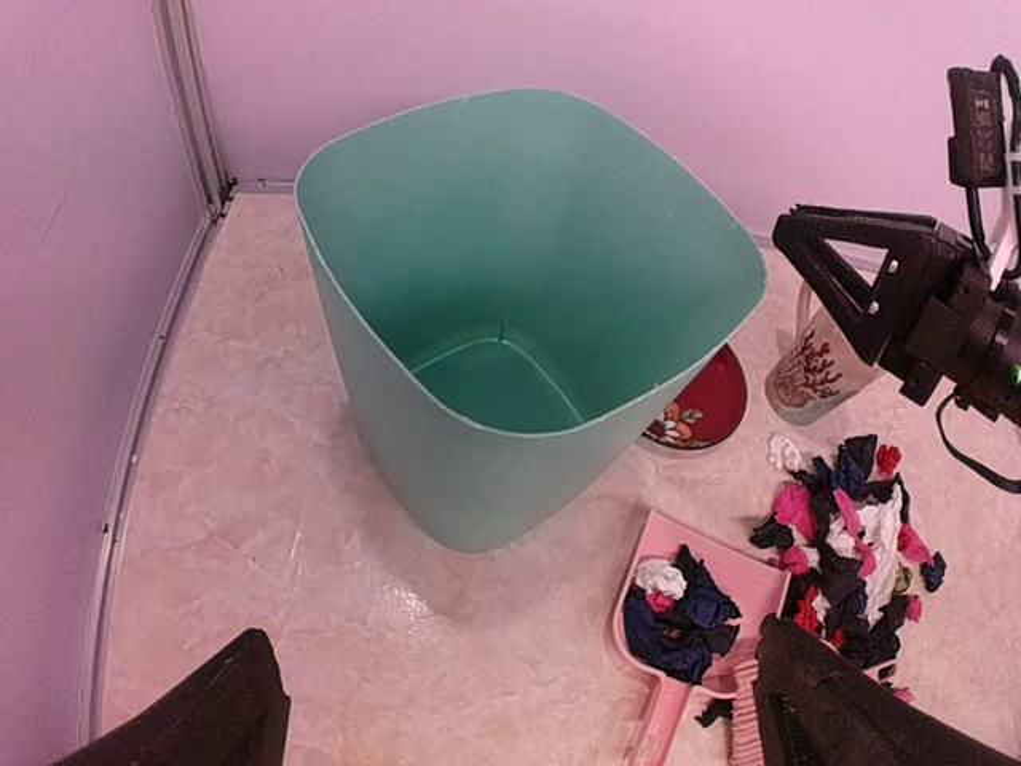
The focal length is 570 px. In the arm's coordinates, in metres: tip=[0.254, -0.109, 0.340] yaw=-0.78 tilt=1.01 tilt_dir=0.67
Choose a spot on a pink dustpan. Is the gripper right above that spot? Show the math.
Pink dustpan: pixel (756, 586)
Going straight down, the gripper lands at: (441, 685)
Offset right in the image ≈ 0.263 m
Offset up in the image ≈ 0.066 m
Image right, in the arm's axes = (cos(yaw), sin(yaw)) = (cos(-0.78), sin(-0.78)) = (0.711, -0.703)
Image up, in the arm's axes = (-sin(yaw), cos(yaw)) = (0.703, 0.711)
Move = offset right · image right + offset up · image up = 0.263 · (0.711, -0.703) + 0.066 · (0.703, 0.711) = (0.233, -0.138) m
Target = tip + move = (0.254, -0.109) + (0.233, -0.138) = (0.487, -0.247) m
Length of the move = √(0.233² + (-0.138)²) = 0.271 m
Lined up (within 0.02 m)? 0.271 ≥ 0.02, so no
